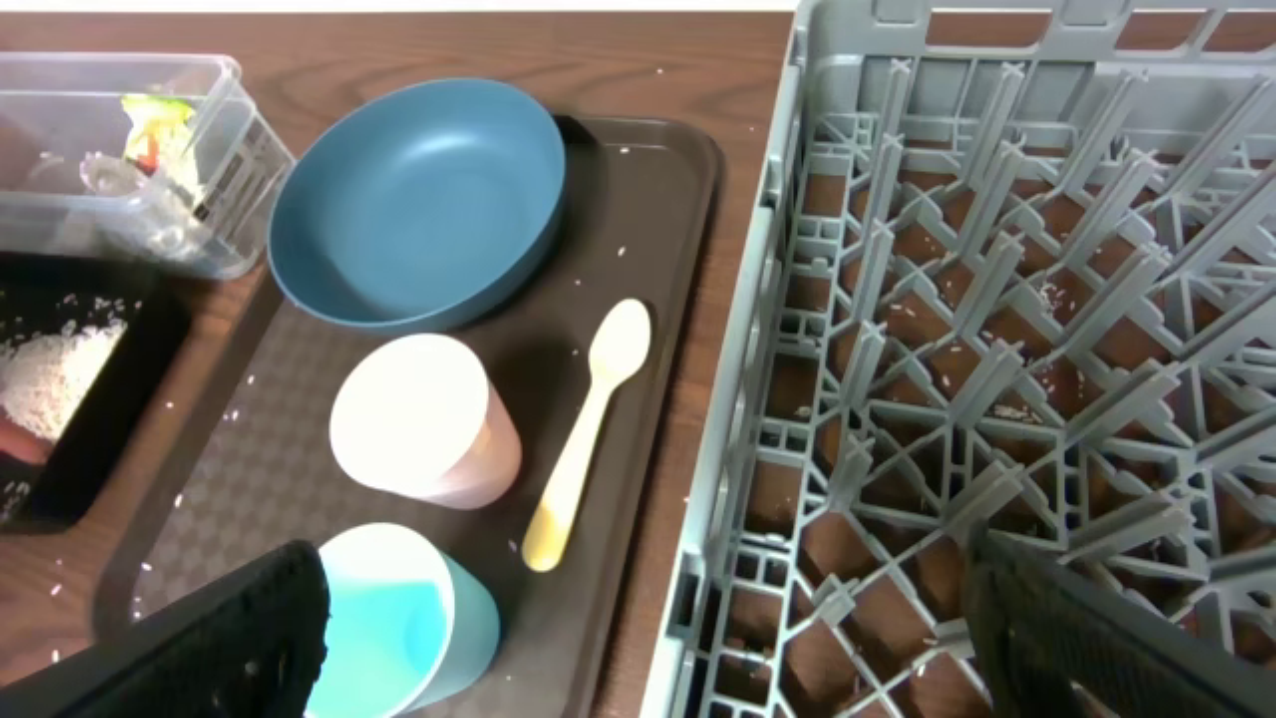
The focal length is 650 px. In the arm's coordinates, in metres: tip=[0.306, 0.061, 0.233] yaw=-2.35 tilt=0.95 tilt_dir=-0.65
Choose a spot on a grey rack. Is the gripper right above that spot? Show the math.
Grey rack: pixel (999, 359)
Going straight down, the gripper lands at: (725, 675)
Offset right in the picture ≈ 0.124 m
Offset up in the picture ≈ 0.113 m
Picture right, in the arm's axes = (cos(yaw), sin(yaw)) = (cos(-2.35), sin(-2.35)) = (-0.703, -0.711)
Picture up, in the arm's axes = (-sin(yaw), cos(yaw)) = (0.711, -0.703)
Move = offset right × picture right + offset up × picture up = 0.124 × (-0.703, -0.711) + 0.113 × (0.711, -0.703) = (-0.007, -0.168) m
Target = tip + move = (0.306, 0.061) + (-0.007, -0.168) = (0.299, -0.107) m
Length of the move = √((-0.007)² + (-0.168)²) = 0.168 m
Lined up (within 0.02 m)? 0.168 ≥ 0.02, so no
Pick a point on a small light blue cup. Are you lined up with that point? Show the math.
Small light blue cup: pixel (413, 625)
Going straight down, the gripper lands at: (725, 675)
Offset right in the picture ≈ -0.157 m
Offset up in the picture ≈ 0.024 m
Picture right, in the arm's axes = (cos(yaw), sin(yaw)) = (cos(-2.35), sin(-2.35)) = (-0.703, -0.711)
Picture up, in the arm's axes = (-sin(yaw), cos(yaw)) = (0.711, -0.703)
Move = offset right × picture right + offset up × picture up = -0.157 × (-0.703, -0.711) + 0.024 × (0.711, -0.703) = (0.127, 0.095) m
Target = tip + move = (0.306, 0.061) + (0.127, 0.095) = (0.433, 0.156) m
Length of the move = √(0.127² + 0.095²) = 0.159 m
Lined up (within 0.02 m)? 0.159 ≥ 0.02, so no
